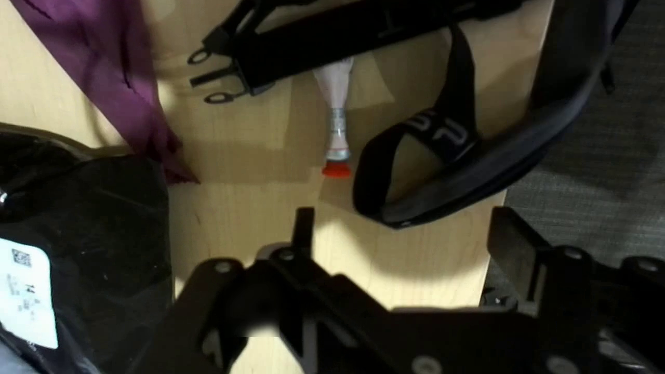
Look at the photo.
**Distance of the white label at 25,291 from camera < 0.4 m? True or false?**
True

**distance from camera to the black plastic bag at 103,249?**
The camera sees the black plastic bag at 103,249 at a depth of 0.239 m.

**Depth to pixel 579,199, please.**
From the lens, pixel 579,199 is about 1.023 m away.

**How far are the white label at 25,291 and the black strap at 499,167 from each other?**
The vector from the white label at 25,291 to the black strap at 499,167 has a length of 0.311 m.

